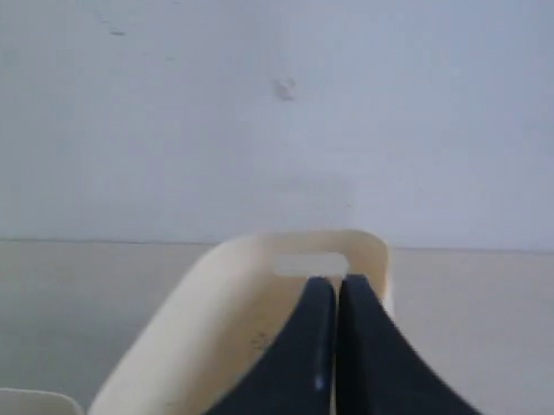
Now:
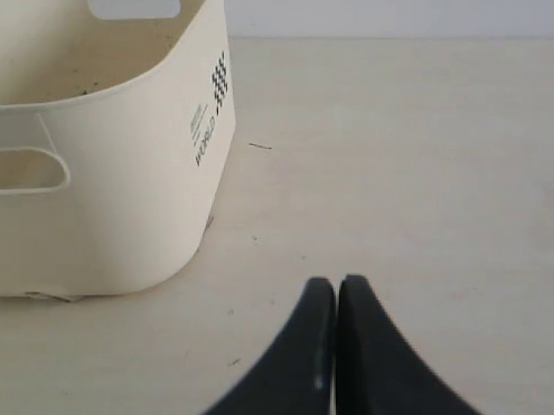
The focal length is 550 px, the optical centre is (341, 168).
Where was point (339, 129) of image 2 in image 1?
[499, 375]
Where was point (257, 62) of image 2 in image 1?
[408, 276]
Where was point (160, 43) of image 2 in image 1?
hidden
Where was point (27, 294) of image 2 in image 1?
out of view
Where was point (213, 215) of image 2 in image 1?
out of view
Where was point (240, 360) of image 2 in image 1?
out of view
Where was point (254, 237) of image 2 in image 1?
out of view
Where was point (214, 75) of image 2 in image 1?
hidden
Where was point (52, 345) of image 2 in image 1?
out of view
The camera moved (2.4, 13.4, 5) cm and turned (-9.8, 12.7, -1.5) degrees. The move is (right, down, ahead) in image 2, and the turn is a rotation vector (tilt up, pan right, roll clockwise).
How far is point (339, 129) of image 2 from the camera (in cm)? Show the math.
Same point in image 1: (499, 375)
Lens distortion: small
With the camera's turn undone = (499, 375) rotated by (9.8, -12.7, 1.5) degrees = (365, 270)
Disparity in y = 270 − 129 = 141 px
Pixels from centre = 270 − 168 = 102 px
Depth = (focal length × move down − pixels from centre × move ahead) ÷ disparity = (550 × 13.4 − 102 × 5) ÷ 141 = (7370 − 510) ÷ 141 = 6860 ÷ 141 = 48.7 cm
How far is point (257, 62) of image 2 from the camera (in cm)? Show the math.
Same point in image 1: (408, 276)
Lens distortion: small
With the camera's turn undone = (408, 276) rotated by (9.8, -12.7, 1.5) degrees = (284, 180)
Disparity in y = 180 − 62 = 118 px
Pixels from centre = 180 − 168 = 12 px
Depth = (focal length × move down − pixels from centre × move ahead) ÷ disparity = (550 × 13.4 − 12 × 5) ÷ 118 = (7370 − 60) ÷ 118 = 7310 ÷ 118 = 61.9 cm
